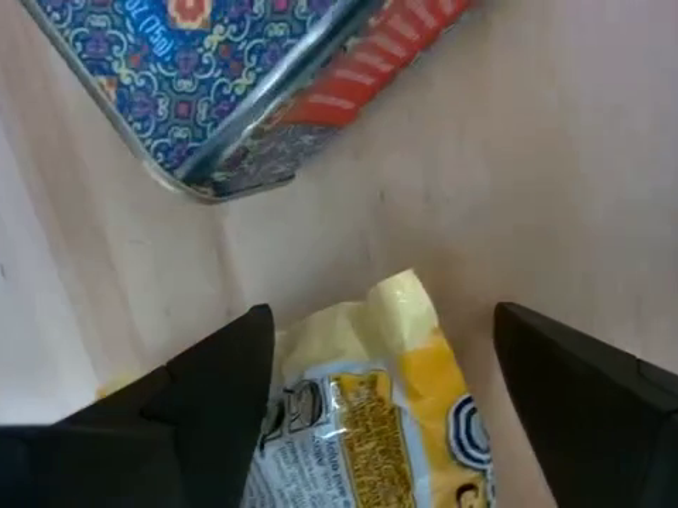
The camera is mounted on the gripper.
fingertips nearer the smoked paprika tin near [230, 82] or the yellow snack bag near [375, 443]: The yellow snack bag.
